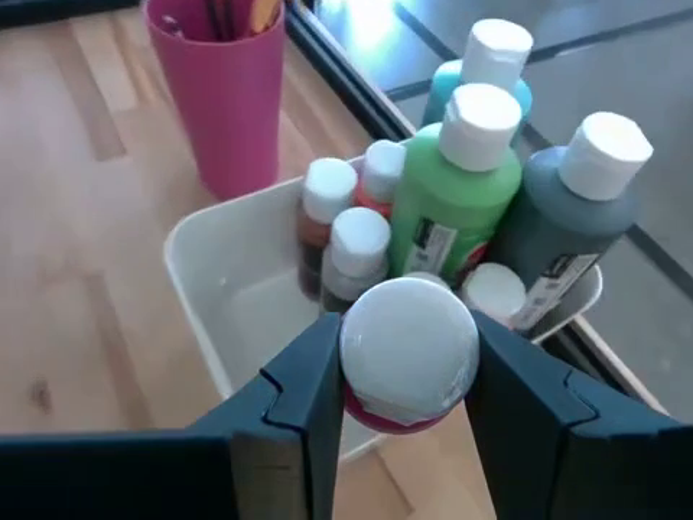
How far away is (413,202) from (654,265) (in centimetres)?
152.8

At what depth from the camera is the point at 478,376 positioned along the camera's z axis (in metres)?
0.095

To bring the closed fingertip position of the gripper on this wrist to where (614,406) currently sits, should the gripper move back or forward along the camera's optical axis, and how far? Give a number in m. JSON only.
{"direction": "back", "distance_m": 0.046}

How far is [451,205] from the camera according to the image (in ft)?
0.619

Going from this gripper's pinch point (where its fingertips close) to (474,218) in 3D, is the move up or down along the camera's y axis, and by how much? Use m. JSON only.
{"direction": "up", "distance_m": 0.035}

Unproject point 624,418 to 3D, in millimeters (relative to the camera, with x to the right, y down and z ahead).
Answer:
(37, 21, 60)

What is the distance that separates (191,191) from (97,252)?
0.077m

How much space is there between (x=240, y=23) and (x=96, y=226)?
6.63 inches

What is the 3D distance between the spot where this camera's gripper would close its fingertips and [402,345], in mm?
20

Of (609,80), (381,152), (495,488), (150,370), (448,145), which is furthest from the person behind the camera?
(609,80)

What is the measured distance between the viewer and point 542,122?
1769mm

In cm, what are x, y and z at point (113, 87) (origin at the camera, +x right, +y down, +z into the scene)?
(-20.2, -15.0, 41.4)

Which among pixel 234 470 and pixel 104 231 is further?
pixel 104 231

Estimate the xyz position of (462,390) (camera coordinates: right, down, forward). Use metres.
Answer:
(0.022, 0.024, 0.088)

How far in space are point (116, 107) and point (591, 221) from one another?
1.249 ft

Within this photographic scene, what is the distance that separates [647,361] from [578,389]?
142.2 cm

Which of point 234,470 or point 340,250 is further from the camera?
point 340,250

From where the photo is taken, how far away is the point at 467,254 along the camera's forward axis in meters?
0.213

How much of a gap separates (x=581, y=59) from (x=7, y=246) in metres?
2.298

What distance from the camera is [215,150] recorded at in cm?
31.7

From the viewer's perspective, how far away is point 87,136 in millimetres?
379

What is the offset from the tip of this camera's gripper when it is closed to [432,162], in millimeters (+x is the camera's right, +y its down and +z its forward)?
(20, -57, 81)

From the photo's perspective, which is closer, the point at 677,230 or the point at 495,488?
the point at 495,488

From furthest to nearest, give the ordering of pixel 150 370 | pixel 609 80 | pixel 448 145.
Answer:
pixel 609 80 → pixel 150 370 → pixel 448 145

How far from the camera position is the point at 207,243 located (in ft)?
0.838

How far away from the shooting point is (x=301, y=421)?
6.2 centimetres

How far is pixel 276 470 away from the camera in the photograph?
51 millimetres
